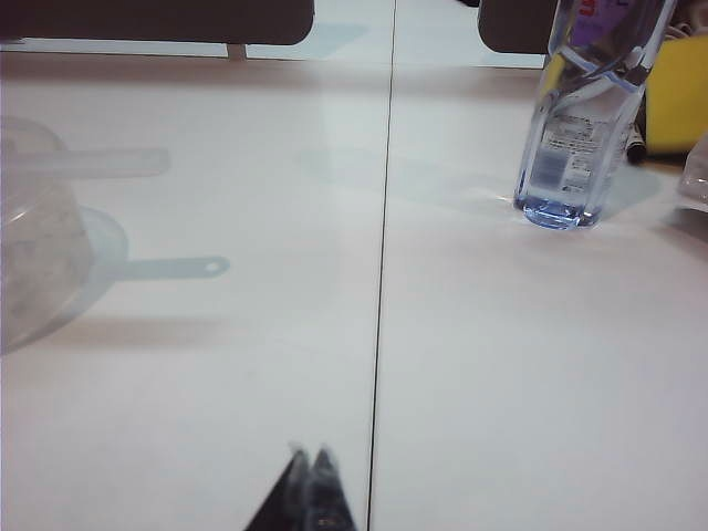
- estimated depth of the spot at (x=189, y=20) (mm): 622
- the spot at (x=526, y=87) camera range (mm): 613
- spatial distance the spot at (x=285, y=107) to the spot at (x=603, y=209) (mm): 330
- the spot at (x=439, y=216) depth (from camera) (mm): 381
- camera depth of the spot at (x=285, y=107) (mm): 539
